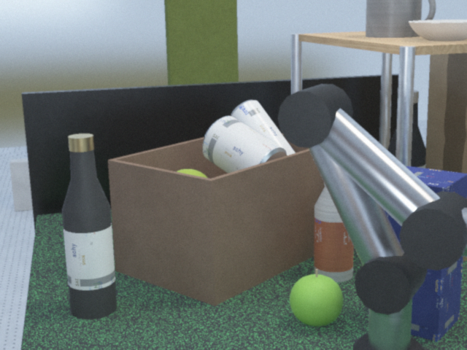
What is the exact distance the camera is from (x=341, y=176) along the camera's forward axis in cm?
70.1

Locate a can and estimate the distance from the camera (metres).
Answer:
(238, 146), 1.000 metres

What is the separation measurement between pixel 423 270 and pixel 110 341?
0.37 metres

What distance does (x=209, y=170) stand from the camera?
1.17 m

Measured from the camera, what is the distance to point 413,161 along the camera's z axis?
3.620 feet

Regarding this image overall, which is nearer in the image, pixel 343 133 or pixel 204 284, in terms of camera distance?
pixel 343 133

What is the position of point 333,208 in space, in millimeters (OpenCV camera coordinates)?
(138, 46, 970)

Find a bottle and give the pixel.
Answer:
[87, 236]

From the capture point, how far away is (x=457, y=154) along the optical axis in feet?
4.54

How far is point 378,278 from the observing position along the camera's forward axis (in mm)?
695

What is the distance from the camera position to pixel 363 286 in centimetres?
70.5

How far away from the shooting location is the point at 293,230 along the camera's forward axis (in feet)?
3.42

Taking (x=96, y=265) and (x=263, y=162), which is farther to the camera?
(x=263, y=162)

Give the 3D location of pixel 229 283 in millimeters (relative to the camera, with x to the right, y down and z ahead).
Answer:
(-5, 145, 943)

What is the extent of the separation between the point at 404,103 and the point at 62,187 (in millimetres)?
719

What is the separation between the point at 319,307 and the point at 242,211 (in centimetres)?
17.7

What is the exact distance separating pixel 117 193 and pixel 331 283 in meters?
0.34

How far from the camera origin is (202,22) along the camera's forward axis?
258.1cm
